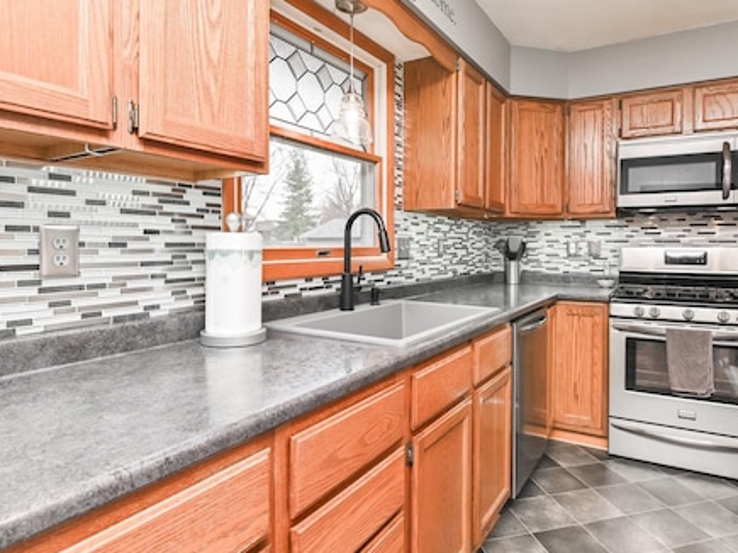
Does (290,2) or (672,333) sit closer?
(290,2)

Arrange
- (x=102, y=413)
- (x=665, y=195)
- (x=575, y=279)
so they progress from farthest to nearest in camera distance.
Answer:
(x=575, y=279) → (x=665, y=195) → (x=102, y=413)

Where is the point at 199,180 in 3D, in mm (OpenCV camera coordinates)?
(-498, -288, 1450)

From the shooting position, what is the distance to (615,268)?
10.7 feet

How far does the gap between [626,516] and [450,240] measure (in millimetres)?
1670

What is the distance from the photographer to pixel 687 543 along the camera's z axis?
190cm

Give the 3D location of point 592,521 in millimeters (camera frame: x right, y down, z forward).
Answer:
(968, 1048, 2072)

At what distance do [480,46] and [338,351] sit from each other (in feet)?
6.76

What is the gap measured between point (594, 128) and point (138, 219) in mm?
2865

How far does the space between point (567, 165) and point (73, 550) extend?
326 centimetres

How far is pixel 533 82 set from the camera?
3.08m

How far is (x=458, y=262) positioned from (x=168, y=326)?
2.06m

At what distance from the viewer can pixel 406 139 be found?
8.22 feet

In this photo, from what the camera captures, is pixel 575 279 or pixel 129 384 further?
pixel 575 279

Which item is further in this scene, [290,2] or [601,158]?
[601,158]

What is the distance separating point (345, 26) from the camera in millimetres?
2029

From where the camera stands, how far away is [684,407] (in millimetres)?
2464

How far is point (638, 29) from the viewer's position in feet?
9.06

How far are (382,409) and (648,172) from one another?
2573 millimetres

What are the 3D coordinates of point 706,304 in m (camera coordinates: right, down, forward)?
(1.75, 0.14, 2.40)

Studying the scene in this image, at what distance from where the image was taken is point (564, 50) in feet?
10.1

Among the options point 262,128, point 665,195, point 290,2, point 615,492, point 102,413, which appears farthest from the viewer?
point 665,195

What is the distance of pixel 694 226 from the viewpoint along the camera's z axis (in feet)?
9.82
